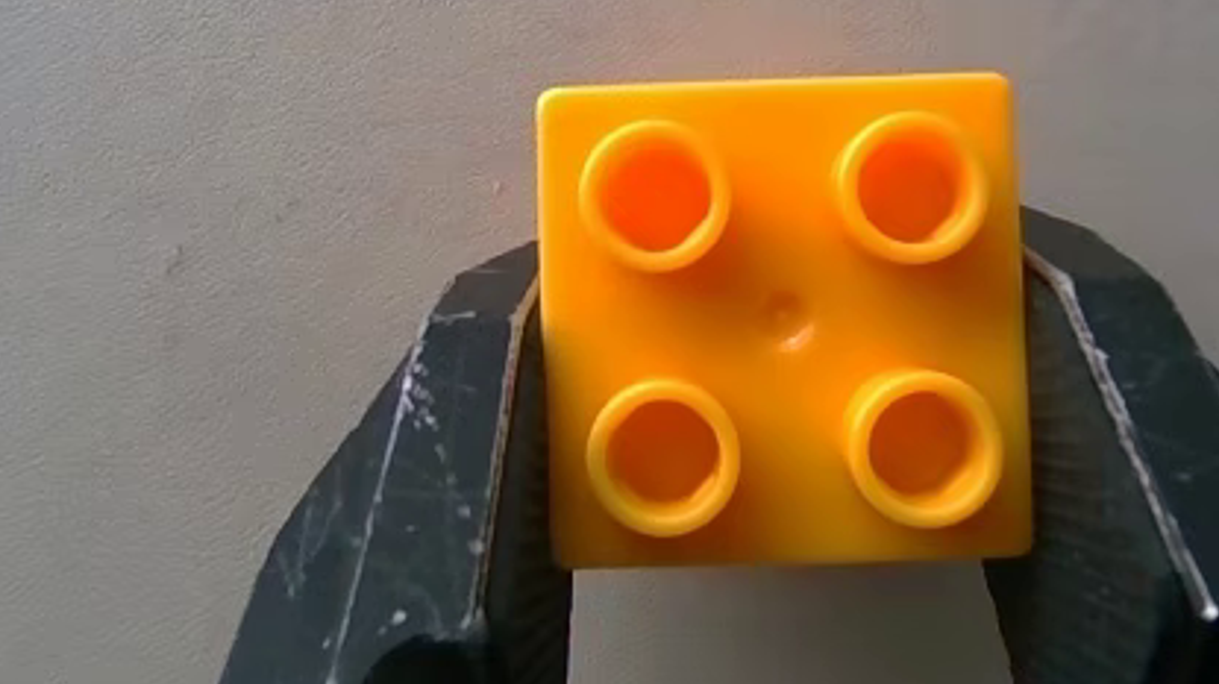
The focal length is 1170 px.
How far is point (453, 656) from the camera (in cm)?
6.1
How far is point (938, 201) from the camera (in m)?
0.082
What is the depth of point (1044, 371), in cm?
8.0
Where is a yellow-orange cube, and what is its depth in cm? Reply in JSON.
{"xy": [782, 256], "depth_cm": 8.2}
